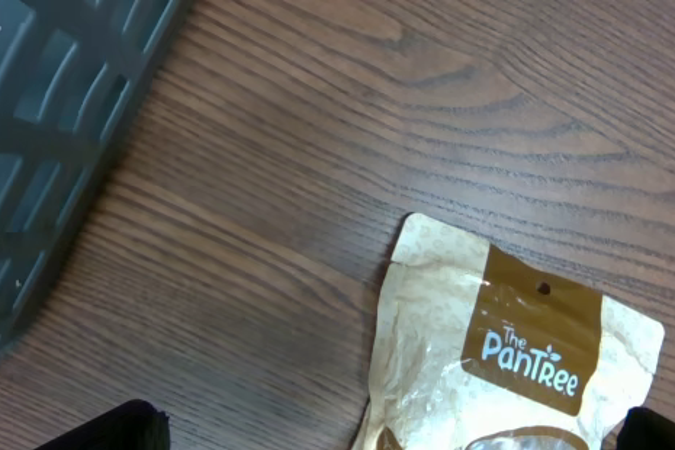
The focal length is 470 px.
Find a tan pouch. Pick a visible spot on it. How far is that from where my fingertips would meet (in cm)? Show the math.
Where the fingertips would meet: pixel (381, 429), depth ~ 9.5 cm
Tan pouch: pixel (516, 357), depth ~ 21.6 cm
Ahead = object depth - fingertip depth = 21.6 - 9.5 = 12.1 cm
Right of the fingertips ~ 6.1 cm
Down from the fingertips ~ 1.0 cm
Straight-line distance = sqrt(ahead**2 + right**2 + down**2) = sqrt(12.1**2 + 6.1**2 + 1.0**2) = 13.6 cm
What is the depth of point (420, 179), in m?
0.235
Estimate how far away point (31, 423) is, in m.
0.227
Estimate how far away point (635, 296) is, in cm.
25.1
